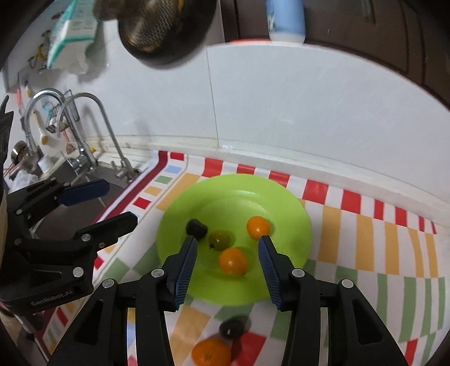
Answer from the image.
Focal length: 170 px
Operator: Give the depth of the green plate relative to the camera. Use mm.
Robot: 284 millimeters
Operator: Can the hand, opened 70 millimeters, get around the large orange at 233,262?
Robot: yes
